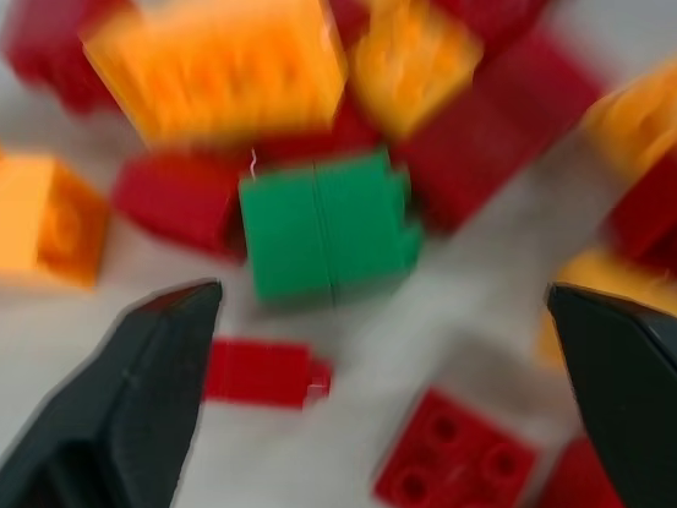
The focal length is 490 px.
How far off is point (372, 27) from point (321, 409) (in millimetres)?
111

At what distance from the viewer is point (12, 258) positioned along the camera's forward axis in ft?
0.41

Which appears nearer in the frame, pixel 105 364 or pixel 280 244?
pixel 105 364

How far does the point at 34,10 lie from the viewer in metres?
0.14

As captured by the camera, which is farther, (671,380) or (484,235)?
(484,235)

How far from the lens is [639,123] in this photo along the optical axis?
0.423 ft

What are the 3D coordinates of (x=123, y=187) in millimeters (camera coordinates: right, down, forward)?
(-58, -18, 130)

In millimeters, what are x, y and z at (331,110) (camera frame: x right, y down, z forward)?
(-2, -38, 131)

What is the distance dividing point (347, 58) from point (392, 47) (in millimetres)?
13

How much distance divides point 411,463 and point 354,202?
6.4cm

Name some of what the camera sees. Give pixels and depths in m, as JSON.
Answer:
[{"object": "green block", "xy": [326, 224], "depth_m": 0.121}, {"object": "small flat red brick", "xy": [266, 371], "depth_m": 0.118}]

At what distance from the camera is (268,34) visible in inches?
4.60

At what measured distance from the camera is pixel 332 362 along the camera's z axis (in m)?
0.14

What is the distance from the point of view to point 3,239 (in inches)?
4.97

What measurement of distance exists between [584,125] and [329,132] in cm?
7.8

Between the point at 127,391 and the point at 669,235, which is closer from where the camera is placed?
the point at 127,391

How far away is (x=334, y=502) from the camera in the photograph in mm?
124

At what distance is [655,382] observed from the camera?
0.215 ft
